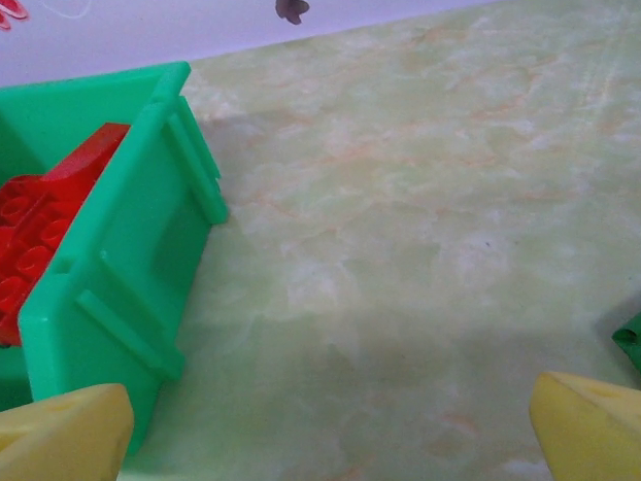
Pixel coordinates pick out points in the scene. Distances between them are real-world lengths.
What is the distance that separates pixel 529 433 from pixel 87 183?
0.686ft

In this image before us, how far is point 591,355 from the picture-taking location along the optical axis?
0.15 m

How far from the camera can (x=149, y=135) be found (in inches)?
6.15

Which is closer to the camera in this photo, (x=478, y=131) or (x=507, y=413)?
(x=507, y=413)

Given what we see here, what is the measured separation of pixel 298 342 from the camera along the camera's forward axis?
0.565 ft

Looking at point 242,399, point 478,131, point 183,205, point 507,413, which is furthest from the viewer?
point 478,131

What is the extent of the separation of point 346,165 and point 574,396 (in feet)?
0.61

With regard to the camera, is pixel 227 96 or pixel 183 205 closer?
pixel 183 205

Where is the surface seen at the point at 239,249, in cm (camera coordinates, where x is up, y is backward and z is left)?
(-0.5, -21.3, 4.3)

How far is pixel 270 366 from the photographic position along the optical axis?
16.7 centimetres

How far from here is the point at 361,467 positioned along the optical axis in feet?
0.45

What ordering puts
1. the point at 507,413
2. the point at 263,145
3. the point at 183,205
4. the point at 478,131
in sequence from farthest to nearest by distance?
the point at 263,145 → the point at 478,131 → the point at 183,205 → the point at 507,413

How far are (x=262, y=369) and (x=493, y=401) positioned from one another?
0.09m

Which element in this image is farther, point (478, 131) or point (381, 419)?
point (478, 131)

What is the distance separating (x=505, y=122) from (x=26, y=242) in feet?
0.86

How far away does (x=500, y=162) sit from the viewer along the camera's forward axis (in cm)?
22.2

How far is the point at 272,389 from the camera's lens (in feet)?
0.53

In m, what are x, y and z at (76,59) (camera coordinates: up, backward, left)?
(0.191, -0.419, 0.257)

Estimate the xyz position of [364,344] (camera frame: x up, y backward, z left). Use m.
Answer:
(-0.043, -0.166, -0.018)

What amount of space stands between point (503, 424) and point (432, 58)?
0.27m

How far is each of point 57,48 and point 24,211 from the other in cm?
31.9

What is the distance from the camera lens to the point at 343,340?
16.9 cm

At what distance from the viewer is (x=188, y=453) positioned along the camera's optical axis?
15.0 cm
